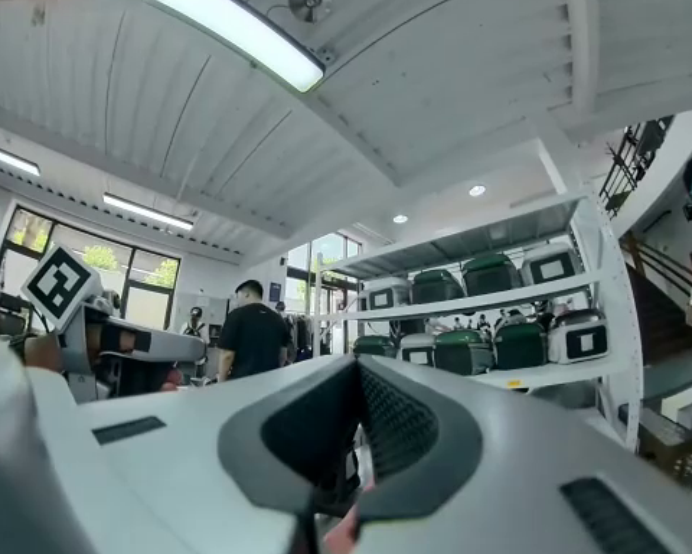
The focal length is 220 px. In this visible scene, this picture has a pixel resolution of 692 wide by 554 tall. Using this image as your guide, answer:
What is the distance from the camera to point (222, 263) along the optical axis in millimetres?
4407

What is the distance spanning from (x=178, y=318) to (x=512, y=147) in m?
5.111

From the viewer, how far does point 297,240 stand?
10.708 feet

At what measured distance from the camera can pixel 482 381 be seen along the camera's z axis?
0.901 metres

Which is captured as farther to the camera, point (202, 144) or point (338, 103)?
point (202, 144)

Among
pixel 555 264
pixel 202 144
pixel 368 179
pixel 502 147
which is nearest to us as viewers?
pixel 555 264

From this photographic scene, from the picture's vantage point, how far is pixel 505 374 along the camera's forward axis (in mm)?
906

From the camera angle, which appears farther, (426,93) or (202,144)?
(202,144)

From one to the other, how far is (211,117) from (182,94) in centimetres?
30.8

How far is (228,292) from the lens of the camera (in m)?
4.406

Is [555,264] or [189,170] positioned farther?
[189,170]

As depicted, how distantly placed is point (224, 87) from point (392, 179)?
165.6 cm

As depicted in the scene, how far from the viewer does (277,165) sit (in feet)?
6.592

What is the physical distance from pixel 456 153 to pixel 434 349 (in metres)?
1.708

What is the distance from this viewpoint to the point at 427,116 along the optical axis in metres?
1.390

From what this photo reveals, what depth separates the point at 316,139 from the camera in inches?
66.36

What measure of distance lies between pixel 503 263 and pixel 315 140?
175.5 cm

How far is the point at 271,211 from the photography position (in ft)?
9.493

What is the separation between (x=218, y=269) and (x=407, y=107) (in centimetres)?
450.9

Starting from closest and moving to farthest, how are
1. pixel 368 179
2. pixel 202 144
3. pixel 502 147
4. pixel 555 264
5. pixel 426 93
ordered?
pixel 555 264 < pixel 426 93 < pixel 502 147 < pixel 202 144 < pixel 368 179

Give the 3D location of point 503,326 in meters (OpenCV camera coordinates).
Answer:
(0.893, 0.307, 1.070)

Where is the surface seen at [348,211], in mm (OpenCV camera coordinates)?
(21, -785, 2531)

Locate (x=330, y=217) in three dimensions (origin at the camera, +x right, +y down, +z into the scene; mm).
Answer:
(-201, -769, 2738)
